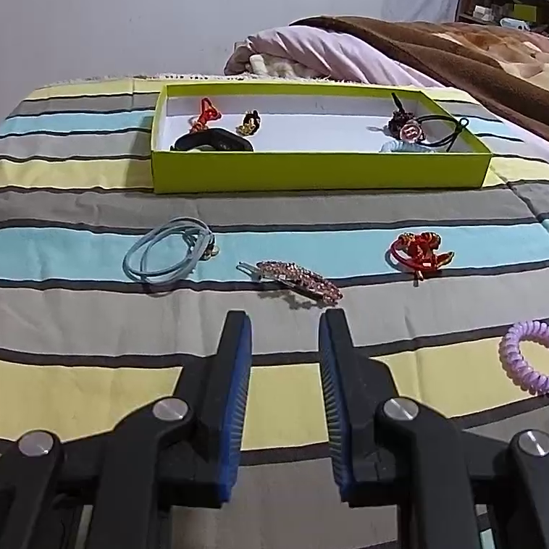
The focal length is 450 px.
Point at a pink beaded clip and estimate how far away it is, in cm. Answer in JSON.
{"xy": [298, 281], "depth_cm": 25.1}
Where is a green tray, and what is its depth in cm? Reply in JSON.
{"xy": [322, 174], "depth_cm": 33.0}
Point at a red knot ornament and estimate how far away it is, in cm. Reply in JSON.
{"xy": [420, 256], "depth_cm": 27.0}
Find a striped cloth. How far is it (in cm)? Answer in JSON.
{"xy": [58, 363], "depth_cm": 18.7}
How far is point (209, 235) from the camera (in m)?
0.27
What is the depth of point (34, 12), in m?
1.03
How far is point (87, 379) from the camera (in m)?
0.18
